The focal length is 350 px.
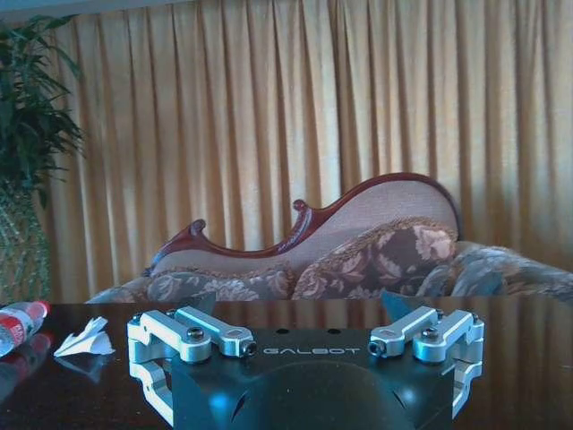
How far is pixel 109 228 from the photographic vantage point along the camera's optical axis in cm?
256.9

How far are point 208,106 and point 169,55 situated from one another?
0.451 meters

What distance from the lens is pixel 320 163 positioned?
2.346m

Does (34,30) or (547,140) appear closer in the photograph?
(34,30)

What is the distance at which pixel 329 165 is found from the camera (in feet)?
7.612

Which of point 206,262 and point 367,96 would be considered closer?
point 206,262

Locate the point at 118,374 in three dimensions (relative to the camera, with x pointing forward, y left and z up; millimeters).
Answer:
(440, 208, -199)

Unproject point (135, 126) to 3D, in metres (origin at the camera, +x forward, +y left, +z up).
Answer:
(2.492, 1.051, 0.644)

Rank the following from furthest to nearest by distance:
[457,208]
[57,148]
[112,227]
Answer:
[112,227] > [57,148] > [457,208]

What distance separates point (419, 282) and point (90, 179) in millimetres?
2326

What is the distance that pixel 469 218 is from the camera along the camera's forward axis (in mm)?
2296

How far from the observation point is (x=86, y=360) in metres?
0.481

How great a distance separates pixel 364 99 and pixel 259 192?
0.936m

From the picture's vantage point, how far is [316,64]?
230.8 cm

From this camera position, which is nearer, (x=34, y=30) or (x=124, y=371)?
(x=124, y=371)

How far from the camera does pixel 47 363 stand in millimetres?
480

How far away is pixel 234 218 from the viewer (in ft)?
8.072

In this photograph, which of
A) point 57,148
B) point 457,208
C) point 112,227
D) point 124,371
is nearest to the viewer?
point 124,371

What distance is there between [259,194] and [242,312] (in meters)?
1.818

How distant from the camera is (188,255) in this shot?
6.139 feet

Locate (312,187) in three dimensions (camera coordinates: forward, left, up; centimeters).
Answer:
(238.5, -20.3, 19.9)

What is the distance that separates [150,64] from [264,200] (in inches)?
49.18

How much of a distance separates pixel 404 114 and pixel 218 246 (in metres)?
1.482
